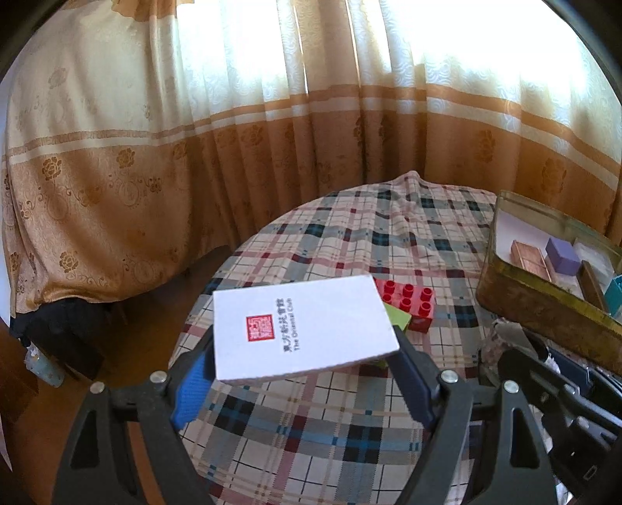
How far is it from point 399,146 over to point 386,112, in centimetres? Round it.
10 centimetres or so.
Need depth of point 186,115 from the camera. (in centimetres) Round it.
About 82 centimetres.
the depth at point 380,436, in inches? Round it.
Approximately 4 inches.
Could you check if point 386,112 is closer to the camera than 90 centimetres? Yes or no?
yes
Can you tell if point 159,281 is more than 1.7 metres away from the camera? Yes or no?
no
